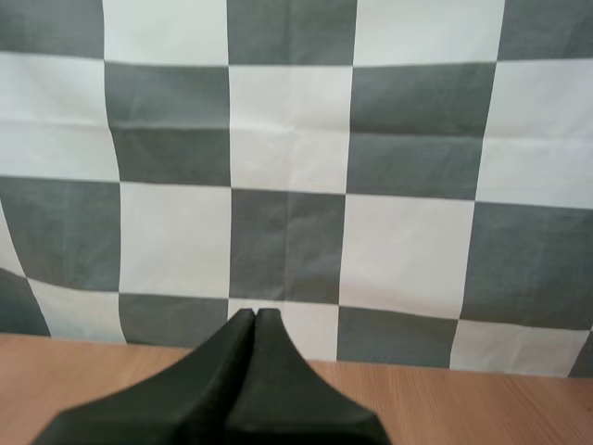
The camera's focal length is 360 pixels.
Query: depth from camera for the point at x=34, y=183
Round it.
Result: Around 19 in.
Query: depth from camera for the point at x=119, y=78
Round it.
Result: Around 18 in.
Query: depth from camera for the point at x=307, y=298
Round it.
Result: Around 20 in.
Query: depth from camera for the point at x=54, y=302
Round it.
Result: Around 21 in.
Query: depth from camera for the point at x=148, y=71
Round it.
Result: Around 18 in.
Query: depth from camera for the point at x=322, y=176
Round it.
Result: Around 18 in.
